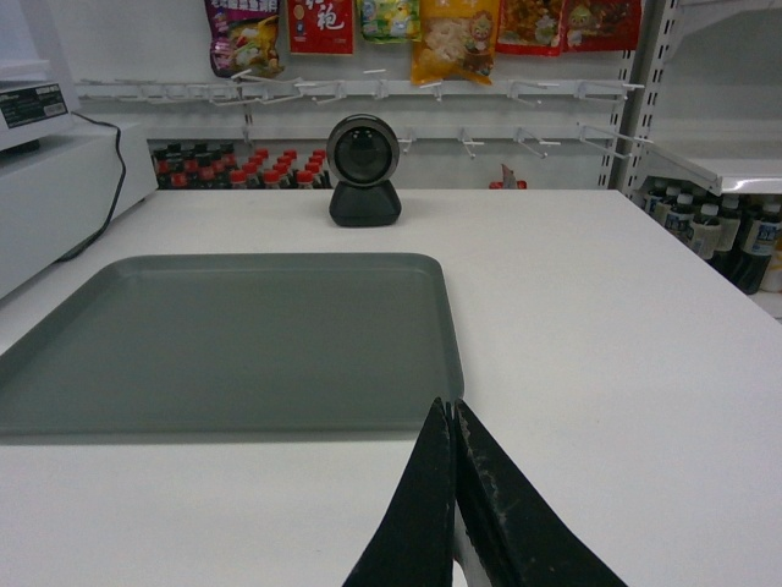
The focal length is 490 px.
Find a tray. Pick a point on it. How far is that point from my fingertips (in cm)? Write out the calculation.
Where the fingertips would meet: pixel (440, 409), depth ≈ 10.1 cm
Tray: pixel (310, 341), depth ≈ 41.2 cm
Forward = object depth - fingertip depth = 41.2 - 10.1 = 31.1 cm
Right of the fingertips ≈ -8.2 cm
Down from the fingertips ≈ 1.3 cm
Distance = √(forward² + right² + down²) = √(31.1² + (-8.2)² + 1.3²) = 32.2 cm
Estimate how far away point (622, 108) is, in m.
1.173
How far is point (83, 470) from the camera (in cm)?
29.7
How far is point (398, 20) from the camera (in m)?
1.043
